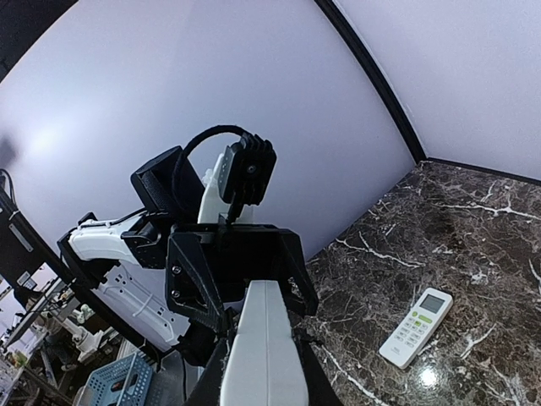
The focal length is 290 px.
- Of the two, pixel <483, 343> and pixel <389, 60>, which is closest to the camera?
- It looks like pixel <483, 343> is nearer.
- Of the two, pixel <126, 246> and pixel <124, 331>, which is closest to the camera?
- It looks like pixel <126, 246> is nearer.
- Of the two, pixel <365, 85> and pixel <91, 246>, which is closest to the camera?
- It looks like pixel <91, 246> is nearer.
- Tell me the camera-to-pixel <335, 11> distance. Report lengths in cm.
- Its depth is about 63.9 centimeters.
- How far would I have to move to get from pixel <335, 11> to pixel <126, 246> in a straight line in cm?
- It comes to 73.8 centimeters.
